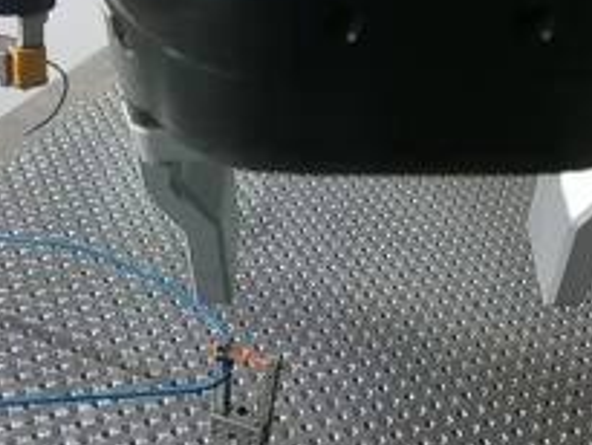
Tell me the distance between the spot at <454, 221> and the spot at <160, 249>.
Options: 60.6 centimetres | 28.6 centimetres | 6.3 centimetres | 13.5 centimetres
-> 28.6 centimetres
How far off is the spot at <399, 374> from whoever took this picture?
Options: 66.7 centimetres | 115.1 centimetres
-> 66.7 centimetres
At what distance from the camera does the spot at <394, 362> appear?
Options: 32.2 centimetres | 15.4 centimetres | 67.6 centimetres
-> 67.6 centimetres
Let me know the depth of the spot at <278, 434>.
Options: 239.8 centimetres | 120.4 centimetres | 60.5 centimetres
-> 60.5 centimetres
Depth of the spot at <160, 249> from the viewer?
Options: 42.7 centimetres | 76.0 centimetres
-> 76.0 centimetres
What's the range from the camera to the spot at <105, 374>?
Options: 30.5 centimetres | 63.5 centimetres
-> 63.5 centimetres
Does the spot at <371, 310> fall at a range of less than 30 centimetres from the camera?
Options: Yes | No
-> No
